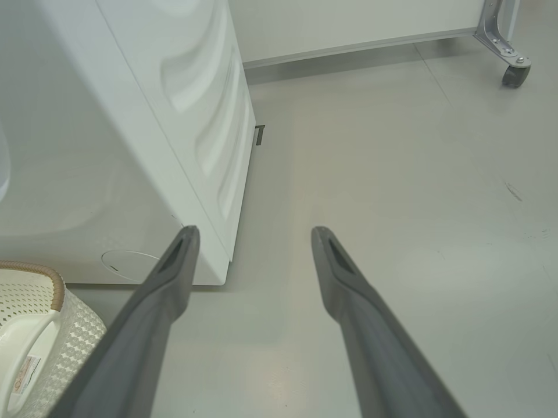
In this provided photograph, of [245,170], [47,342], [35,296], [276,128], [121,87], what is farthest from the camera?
[276,128]

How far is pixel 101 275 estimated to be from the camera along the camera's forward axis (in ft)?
1.346

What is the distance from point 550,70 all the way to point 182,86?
2.894 ft

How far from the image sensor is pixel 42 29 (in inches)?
6.47

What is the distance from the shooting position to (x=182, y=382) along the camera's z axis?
35.5 centimetres

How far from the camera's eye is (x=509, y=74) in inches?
27.16

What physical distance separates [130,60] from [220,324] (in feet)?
1.140

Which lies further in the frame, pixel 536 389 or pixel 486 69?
pixel 486 69

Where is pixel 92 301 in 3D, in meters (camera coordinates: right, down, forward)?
(-0.323, 0.158, 0.445)

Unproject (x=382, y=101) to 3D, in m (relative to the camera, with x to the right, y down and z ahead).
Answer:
(0.247, -0.261, 0.744)

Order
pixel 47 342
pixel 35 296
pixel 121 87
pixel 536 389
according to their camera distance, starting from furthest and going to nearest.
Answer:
1. pixel 35 296
2. pixel 536 389
3. pixel 47 342
4. pixel 121 87

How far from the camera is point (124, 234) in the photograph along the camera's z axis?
1.068 ft

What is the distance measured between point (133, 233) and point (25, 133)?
146 millimetres

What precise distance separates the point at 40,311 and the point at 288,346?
0.422 m

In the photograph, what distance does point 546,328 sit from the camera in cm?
36.4

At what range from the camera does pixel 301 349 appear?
37.6 centimetres

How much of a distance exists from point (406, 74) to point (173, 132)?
0.737 meters

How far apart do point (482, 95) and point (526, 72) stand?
0.093 meters

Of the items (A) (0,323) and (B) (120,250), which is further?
(A) (0,323)

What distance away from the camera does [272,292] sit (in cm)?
43.7

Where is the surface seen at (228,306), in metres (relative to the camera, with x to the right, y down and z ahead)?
(-0.079, 0.150, 0.426)

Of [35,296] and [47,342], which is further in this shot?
[35,296]

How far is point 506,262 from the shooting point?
431 mm
